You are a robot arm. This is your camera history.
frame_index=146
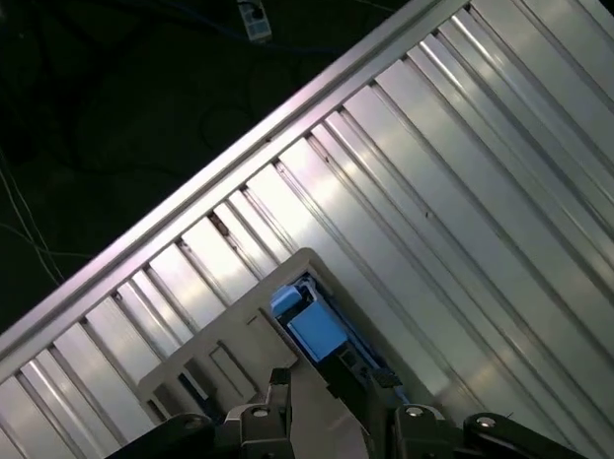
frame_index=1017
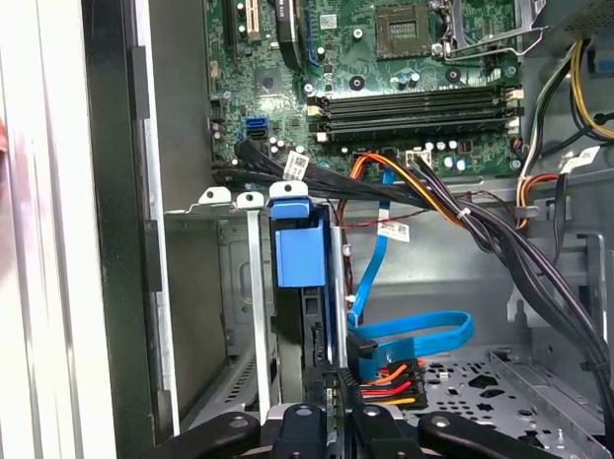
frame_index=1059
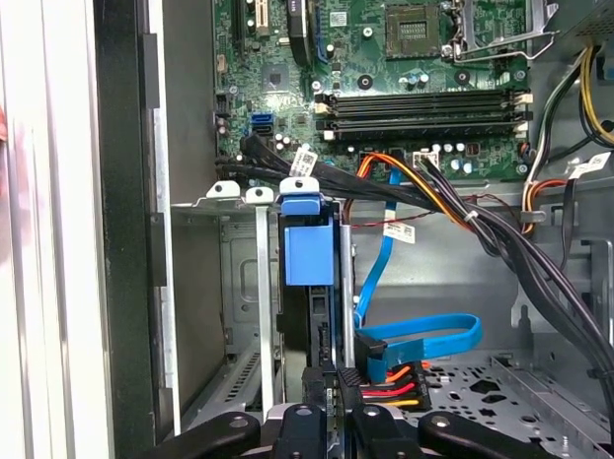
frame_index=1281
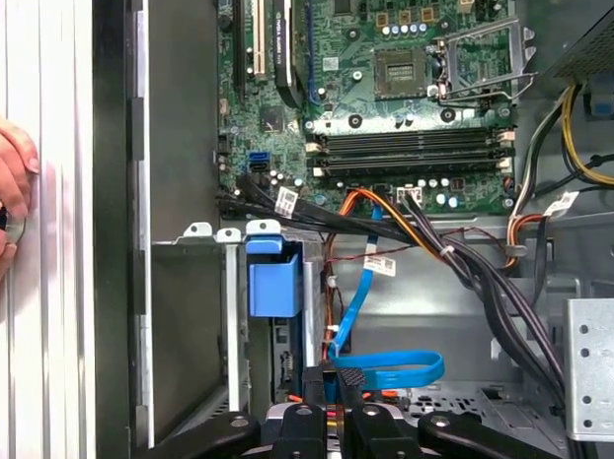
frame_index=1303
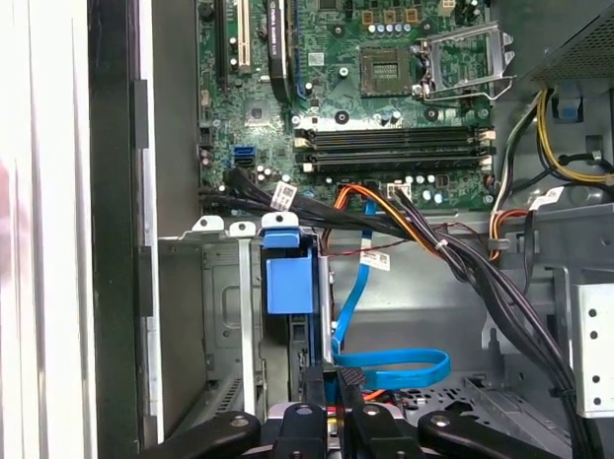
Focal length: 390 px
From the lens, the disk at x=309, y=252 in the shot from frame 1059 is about 17.4 centimeters away.
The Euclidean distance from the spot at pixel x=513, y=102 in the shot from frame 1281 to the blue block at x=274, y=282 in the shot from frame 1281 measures 26.3 centimeters.
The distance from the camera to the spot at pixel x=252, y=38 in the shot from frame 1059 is 31.8 centimeters.
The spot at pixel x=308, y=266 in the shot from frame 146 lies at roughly 35.1 centimeters from the camera.
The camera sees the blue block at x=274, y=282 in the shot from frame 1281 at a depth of 19.3 centimeters.
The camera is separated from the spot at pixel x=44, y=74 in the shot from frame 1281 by 40.3 centimeters.
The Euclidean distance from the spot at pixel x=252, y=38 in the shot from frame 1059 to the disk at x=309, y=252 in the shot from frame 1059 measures 22.4 centimeters.
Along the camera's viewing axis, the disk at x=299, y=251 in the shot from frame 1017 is 17.8 centimeters out.
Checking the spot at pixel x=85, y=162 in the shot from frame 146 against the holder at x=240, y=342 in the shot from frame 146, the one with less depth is the holder at x=240, y=342 in the shot from frame 146.
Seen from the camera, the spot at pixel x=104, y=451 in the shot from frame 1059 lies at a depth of 34.7 centimeters.
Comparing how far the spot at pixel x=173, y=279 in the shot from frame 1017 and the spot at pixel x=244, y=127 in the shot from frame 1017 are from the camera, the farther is the spot at pixel x=244, y=127 in the shot from frame 1017.
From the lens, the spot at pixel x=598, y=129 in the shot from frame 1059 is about 27.0 centimeters away.
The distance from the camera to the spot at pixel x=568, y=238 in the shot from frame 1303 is 23.8 centimeters.
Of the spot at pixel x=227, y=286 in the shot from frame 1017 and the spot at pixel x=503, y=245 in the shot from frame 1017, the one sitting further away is the spot at pixel x=227, y=286 in the shot from frame 1017.
